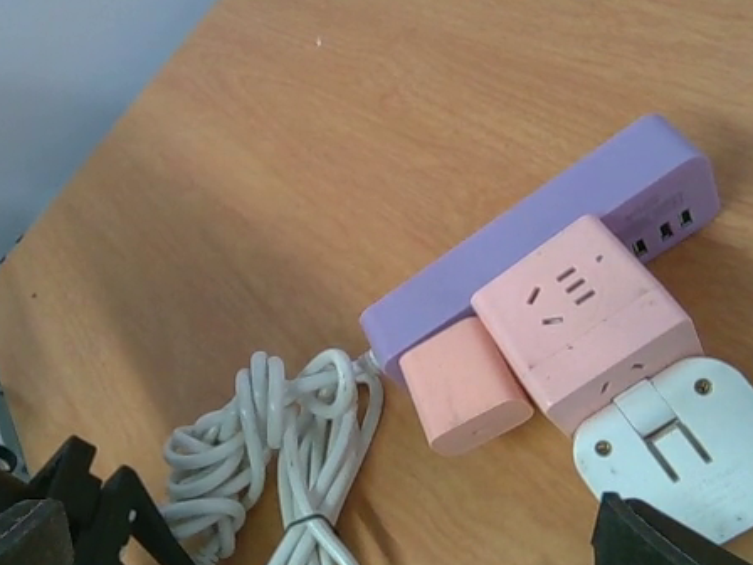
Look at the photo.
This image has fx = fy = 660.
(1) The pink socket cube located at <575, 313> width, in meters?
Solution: 0.059 m
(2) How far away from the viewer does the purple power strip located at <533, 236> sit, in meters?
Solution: 0.274 m
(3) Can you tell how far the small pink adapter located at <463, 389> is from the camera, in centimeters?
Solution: 26.6 cm
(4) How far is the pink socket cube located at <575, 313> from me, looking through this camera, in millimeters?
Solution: 241 mm
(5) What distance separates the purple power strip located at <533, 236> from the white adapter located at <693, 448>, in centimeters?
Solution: 10.0 cm
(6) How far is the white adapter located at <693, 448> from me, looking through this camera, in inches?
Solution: 8.9 in
